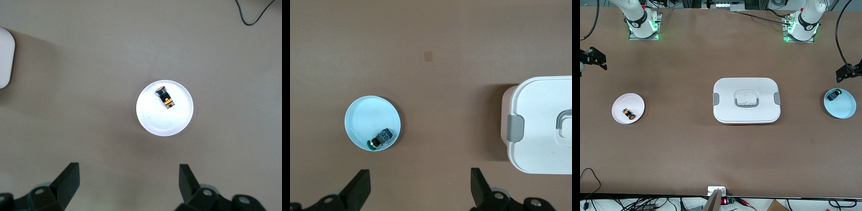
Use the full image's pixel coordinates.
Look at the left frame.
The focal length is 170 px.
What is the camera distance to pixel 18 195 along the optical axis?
635 millimetres

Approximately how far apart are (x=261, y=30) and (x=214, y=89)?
22.7 cm

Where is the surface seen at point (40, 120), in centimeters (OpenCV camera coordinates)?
(-35.2, 4.9, 58.9)

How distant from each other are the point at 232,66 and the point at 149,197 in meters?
0.536

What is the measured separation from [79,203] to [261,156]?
2.223ft

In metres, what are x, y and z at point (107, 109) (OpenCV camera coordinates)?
(-0.114, 0.010, 0.575)

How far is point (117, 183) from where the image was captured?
0.615 metres

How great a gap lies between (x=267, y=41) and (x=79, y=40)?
59.1 centimetres

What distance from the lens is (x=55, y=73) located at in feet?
1.846

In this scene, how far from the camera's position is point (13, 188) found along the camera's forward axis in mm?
632

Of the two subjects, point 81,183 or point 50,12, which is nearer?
point 50,12

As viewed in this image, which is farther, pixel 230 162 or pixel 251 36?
pixel 230 162

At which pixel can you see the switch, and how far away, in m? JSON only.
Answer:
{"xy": [165, 97], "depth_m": 0.535}

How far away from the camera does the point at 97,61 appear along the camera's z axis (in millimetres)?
552

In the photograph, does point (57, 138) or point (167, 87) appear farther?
point (57, 138)

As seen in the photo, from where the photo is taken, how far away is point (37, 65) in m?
0.560

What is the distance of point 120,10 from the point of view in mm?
526

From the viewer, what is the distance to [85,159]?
23.81 inches
